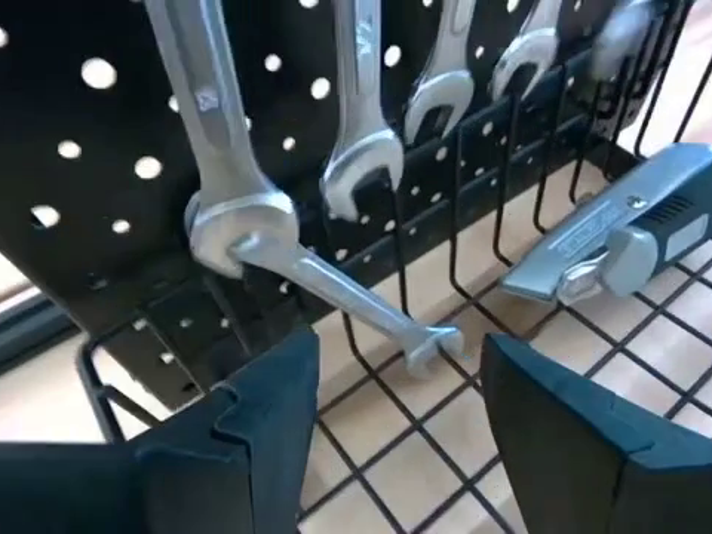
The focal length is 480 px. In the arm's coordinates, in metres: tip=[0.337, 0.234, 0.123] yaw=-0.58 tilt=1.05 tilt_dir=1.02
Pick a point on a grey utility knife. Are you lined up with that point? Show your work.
Grey utility knife: at (651, 215)
Where the gripper would land if lowered straight down: (396, 493)
Error right in the picture ≈ 0.112 m
Error up in the picture ≈ 0.092 m
Picture right, in the arm's axes = (cos(yaw), sin(yaw)) = (cos(-0.58), sin(-0.58)) = (0.836, -0.548)
Picture up, in the arm's axes = (-sin(yaw), cos(yaw)) = (0.548, 0.836)
Move = error right × picture right + error up × picture up = 0.112 × (0.836, -0.548) + 0.092 × (0.548, 0.836) = (0.144, 0.016) m
Target = tip + move = (0.337, 0.234) + (0.144, 0.016) = (0.481, 0.250) m
Length of the move = √(0.144² + 0.016²) = 0.145 m
Lined up (within 0.02 m)? 0.145 ≥ 0.02, so no
